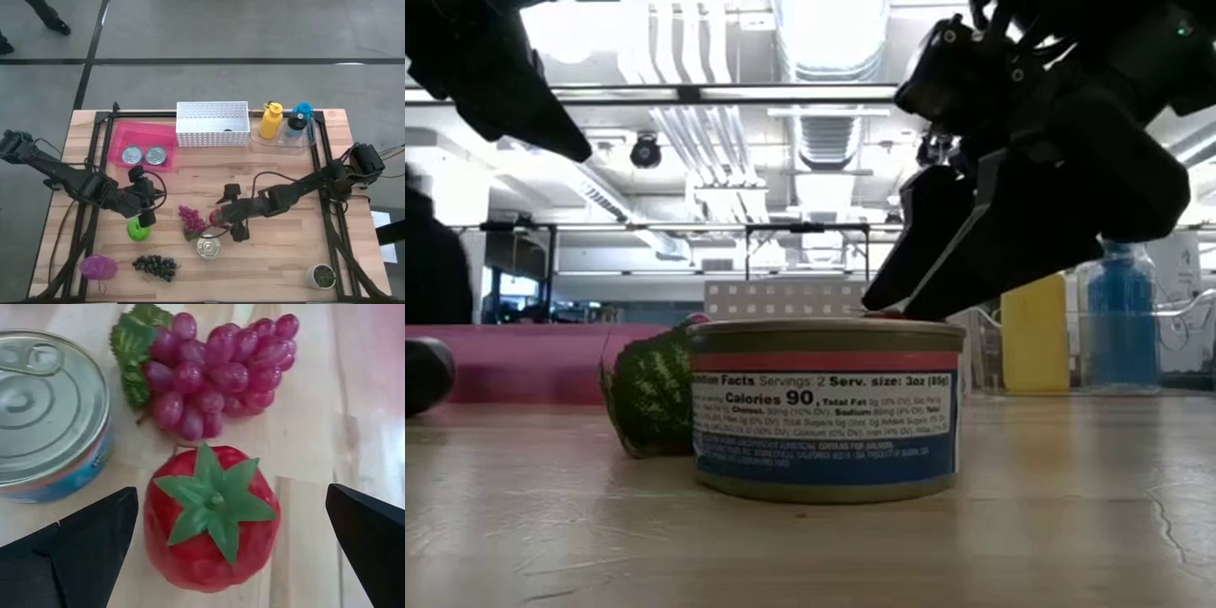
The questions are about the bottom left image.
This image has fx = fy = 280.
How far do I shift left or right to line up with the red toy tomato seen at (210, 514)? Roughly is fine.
For the red toy tomato seen at (210, 514): 1 cm left.
